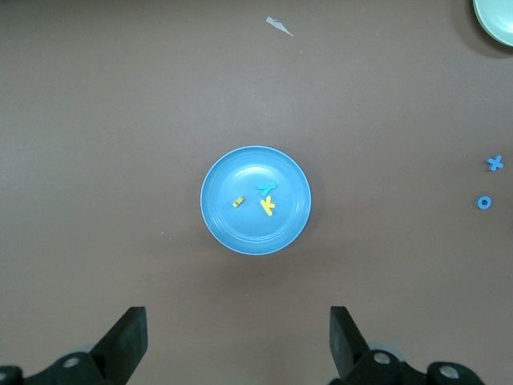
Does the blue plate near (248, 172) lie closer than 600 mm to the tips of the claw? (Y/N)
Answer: Y.
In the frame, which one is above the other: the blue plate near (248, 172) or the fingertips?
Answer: The blue plate near (248, 172).
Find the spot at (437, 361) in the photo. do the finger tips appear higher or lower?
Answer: Higher.
